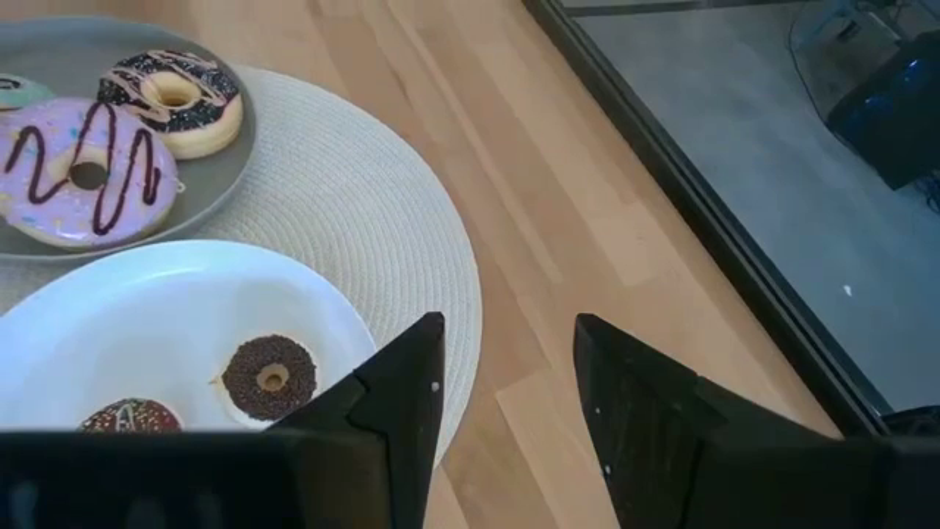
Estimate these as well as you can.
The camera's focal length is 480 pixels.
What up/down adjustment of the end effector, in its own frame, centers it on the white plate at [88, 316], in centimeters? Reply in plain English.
The TCP, moving up or down in the gripper's own frame to center on the white plate at [88, 316], needs to go 5.9 cm down.
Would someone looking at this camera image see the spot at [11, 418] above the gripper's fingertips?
No.
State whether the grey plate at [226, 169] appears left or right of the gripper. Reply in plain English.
For alignment with the grey plate at [226, 169], the direction of travel is left.
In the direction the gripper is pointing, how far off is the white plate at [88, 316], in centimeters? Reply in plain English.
To be level with the white plate at [88, 316], the gripper must still advance 12.5 cm.
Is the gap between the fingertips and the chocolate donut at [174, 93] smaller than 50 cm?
Yes.
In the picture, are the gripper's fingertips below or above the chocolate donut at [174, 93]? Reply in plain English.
The gripper's fingertips appear below the chocolate donut at [174, 93] in the picture.
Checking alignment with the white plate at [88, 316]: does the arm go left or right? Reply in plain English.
To line up with the white plate at [88, 316], the gripper must shift left.
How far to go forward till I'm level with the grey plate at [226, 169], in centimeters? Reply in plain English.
The fingertips would draw level with the grey plate at [226, 169] after a forward move of 21.7 cm.
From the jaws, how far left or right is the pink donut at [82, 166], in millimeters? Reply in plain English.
The left/right gap between the gripper fingers and the pink donut at [82, 166] measures 220 mm left.
